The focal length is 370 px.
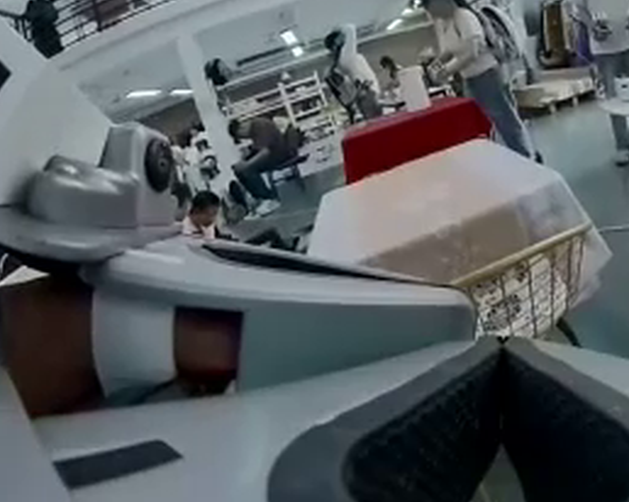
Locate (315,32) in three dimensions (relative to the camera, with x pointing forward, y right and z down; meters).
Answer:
(4.872, -0.201, -2.999)

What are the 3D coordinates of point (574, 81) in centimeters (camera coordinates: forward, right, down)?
(349.7, 314.4, -212.0)

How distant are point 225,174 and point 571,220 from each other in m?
4.74

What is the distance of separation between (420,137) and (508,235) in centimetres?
113.7

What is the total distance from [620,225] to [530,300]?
4.207 feet

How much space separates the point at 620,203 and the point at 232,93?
5.13 m

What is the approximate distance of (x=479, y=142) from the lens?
1205 millimetres

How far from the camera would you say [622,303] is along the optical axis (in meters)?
1.06

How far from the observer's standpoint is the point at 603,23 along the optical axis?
1499 millimetres

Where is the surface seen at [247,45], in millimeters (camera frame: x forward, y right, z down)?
(5055, -1142, -2774)

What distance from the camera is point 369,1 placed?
180.21 inches

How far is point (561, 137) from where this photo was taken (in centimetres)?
276.5

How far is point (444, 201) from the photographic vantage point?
0.87m

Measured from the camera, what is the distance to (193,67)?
15.633ft

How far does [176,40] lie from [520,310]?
5299 mm

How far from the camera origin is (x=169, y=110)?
5471mm

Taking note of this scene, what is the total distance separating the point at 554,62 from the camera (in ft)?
12.93
